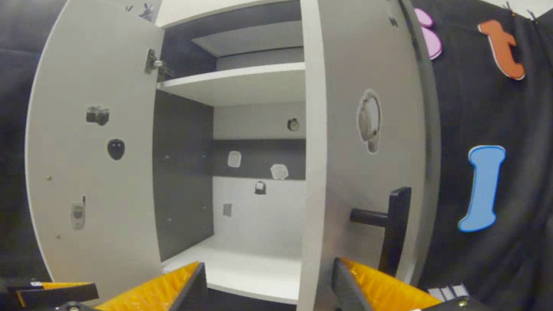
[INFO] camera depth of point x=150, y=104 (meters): 0.43
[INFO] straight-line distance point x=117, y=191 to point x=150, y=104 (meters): 0.20
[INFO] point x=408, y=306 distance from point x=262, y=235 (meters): 0.66
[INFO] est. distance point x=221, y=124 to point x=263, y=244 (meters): 0.43
